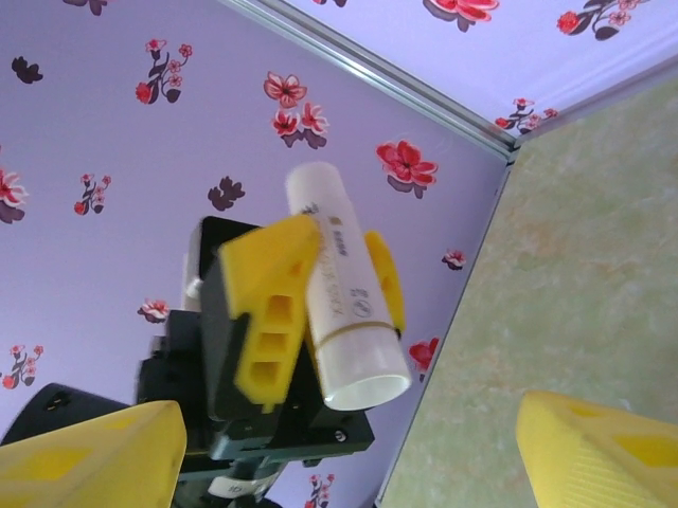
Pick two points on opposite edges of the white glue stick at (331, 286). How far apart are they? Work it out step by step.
Real span ≈ 2.3 cm
Endpoints: (306, 294), (375, 274)
Span in the image = √((375 - 306)² + (294 - 274)²) = 72 px
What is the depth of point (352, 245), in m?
0.138
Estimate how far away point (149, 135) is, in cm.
63.2
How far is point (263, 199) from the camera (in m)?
0.671
